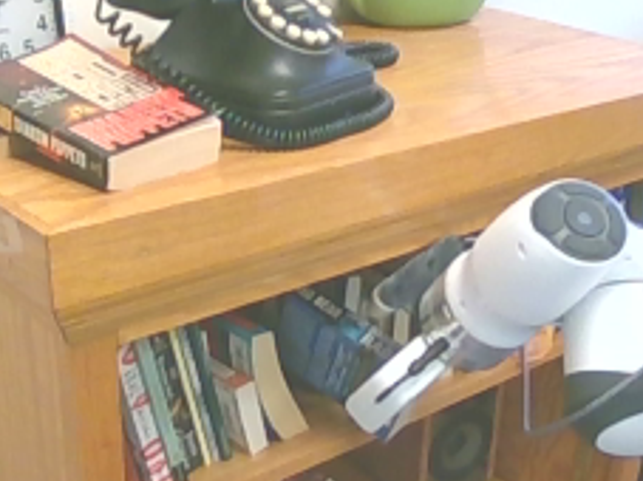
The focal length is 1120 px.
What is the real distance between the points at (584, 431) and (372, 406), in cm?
17.9
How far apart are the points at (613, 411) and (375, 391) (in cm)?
19.8
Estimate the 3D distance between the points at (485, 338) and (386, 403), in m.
0.10
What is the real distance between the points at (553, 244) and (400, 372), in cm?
17.4
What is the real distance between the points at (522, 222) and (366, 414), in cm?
22.2
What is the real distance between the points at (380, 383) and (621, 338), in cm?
19.5
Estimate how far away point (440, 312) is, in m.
0.90
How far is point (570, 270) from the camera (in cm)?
79.6
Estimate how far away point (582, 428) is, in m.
0.84
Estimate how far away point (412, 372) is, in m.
0.89
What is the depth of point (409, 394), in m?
0.90
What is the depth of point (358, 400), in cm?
93.6
